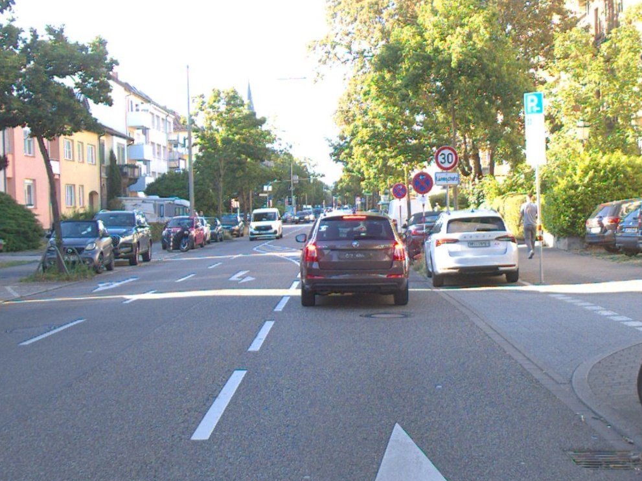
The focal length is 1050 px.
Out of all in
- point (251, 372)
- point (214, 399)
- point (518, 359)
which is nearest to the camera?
point (214, 399)

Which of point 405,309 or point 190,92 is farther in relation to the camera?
point 190,92

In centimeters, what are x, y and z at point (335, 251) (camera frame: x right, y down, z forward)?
(22, 15, 1575)

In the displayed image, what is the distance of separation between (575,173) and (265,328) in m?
20.9

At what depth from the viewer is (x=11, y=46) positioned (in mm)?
30118

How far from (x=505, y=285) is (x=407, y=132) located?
69.6ft

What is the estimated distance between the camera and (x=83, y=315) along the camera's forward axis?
56.6 ft

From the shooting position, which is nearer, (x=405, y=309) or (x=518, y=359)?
(x=518, y=359)

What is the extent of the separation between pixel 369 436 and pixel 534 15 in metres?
51.3

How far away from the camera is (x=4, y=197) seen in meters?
52.0

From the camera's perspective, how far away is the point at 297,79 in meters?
52.2

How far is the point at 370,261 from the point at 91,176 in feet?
215

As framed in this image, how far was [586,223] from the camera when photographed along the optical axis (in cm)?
3215

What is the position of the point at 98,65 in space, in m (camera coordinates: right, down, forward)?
(-6.01, -4.52, 28.50)

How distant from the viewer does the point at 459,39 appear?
24.4 metres

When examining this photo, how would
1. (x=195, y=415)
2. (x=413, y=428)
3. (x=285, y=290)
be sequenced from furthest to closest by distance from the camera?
1. (x=285, y=290)
2. (x=195, y=415)
3. (x=413, y=428)

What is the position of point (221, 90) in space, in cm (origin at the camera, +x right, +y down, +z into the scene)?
(-621, -899, 6587)

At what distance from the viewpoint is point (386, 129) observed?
40.9m

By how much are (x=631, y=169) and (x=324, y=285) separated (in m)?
18.8

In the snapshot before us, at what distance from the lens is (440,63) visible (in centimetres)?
2441

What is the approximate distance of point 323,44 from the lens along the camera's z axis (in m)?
51.1

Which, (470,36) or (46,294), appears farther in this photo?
(470,36)

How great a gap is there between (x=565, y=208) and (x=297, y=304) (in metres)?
16.8
